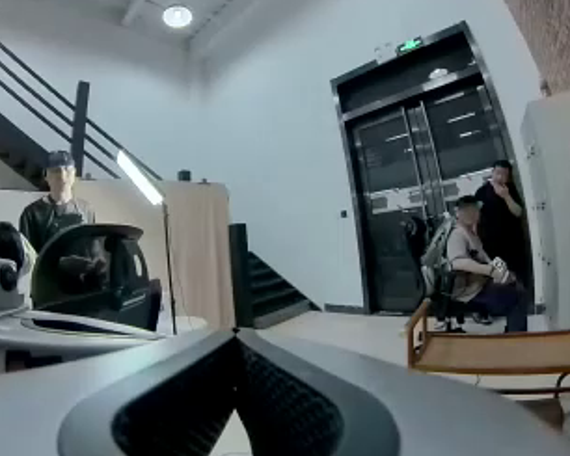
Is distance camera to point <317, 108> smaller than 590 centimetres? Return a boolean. True
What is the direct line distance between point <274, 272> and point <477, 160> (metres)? About 3.154 metres
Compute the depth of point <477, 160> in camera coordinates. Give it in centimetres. About 289.6 centimetres
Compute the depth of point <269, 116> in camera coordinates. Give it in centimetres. About 438.4 centimetres
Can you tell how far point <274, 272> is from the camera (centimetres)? About 444.0 centimetres
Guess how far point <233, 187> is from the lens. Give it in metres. About 4.884 metres
